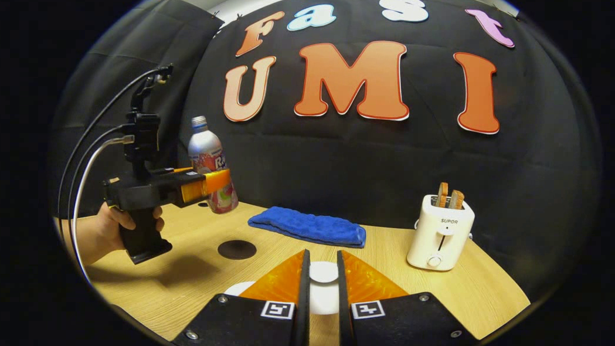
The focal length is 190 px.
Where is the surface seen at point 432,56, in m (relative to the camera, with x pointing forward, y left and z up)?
(0.351, -0.358, 0.388)

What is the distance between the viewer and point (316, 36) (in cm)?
51.9

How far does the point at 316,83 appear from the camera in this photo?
21.76 inches

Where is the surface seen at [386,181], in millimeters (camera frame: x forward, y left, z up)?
(520, -232, -29)

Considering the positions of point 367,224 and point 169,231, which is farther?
point 367,224

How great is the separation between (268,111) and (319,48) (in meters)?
0.324

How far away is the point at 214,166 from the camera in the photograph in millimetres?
266

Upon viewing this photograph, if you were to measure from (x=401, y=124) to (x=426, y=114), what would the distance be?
8.3 centimetres

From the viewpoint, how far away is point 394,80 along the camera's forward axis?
1.417 feet

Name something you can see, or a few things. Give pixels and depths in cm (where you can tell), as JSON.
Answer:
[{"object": "white toaster", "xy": [439, 233], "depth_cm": 27.3}, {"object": "wooden table", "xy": [190, 283], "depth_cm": 23.9}, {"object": "bottle", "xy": [211, 166], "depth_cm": 26.2}, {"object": "coaster", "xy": [236, 249], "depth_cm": 40.1}, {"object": "white teacup lid", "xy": [323, 272]}, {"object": "folded blue cloth", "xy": [308, 227], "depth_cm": 51.2}]

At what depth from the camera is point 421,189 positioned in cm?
47.5

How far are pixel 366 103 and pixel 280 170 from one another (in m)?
0.389

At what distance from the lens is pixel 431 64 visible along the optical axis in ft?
1.189

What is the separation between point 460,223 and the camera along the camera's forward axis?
0.830ft

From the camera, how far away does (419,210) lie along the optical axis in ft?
1.629

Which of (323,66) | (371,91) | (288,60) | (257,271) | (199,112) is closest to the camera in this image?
(257,271)

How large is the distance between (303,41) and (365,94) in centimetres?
36.9

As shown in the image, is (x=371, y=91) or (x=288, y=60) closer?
(x=371, y=91)
